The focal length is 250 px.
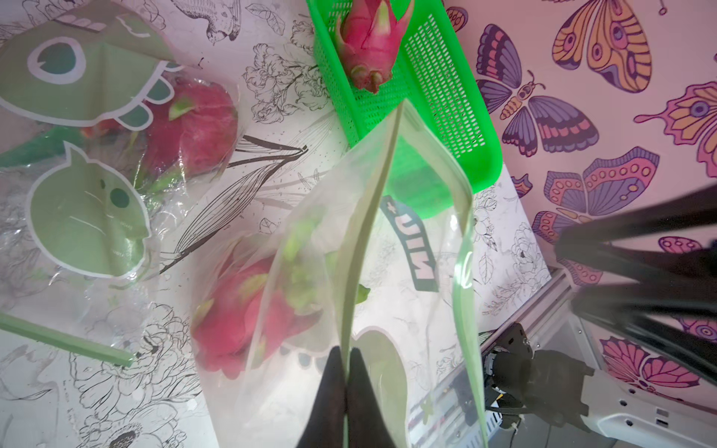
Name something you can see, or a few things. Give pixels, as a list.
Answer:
- zip-top bag [419, 252]

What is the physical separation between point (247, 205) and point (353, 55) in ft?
0.894

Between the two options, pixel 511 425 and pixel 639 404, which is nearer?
pixel 639 404

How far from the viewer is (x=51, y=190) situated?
8.85 inches

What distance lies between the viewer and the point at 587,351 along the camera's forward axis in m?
0.582

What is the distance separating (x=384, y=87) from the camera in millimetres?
493

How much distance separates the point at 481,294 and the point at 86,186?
597 millimetres

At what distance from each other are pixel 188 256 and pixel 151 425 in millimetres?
176

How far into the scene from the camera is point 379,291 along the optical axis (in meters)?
0.416

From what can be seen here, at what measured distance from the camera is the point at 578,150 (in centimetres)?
50.4

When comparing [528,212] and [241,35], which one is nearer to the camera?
[241,35]

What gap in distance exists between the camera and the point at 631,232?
0.334ft

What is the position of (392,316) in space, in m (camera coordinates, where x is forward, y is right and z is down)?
(0.418, 0.076, 0.151)

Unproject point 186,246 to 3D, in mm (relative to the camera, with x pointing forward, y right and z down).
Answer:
(323, -206, 32)

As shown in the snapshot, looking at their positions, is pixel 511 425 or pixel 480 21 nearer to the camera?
pixel 511 425

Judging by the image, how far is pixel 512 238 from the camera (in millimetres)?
560

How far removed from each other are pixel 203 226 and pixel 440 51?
49.0 cm

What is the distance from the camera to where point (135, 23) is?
25.4 centimetres
